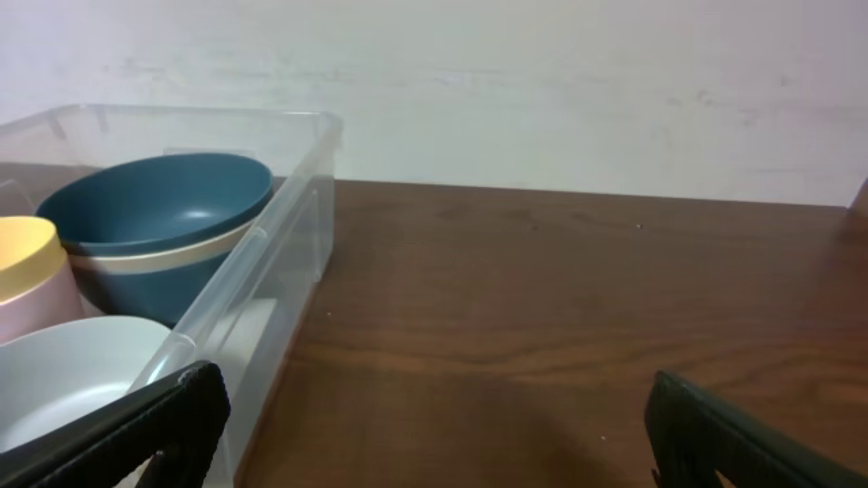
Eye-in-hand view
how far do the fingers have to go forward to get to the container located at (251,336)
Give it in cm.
12.7 cm

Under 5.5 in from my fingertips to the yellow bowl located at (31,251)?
no

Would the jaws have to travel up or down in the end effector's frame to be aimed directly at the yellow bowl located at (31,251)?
down

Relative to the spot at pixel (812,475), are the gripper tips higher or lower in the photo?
higher

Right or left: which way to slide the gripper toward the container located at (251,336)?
left

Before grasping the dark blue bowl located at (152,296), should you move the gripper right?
no

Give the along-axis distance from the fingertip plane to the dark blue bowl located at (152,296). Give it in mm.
187 mm

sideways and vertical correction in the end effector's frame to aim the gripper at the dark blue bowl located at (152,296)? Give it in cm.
19.4 cm to the left; 8.9 cm down

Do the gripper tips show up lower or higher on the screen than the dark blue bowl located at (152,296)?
lower

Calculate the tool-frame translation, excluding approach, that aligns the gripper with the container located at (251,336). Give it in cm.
10.0 cm to the left; 7.8 cm down

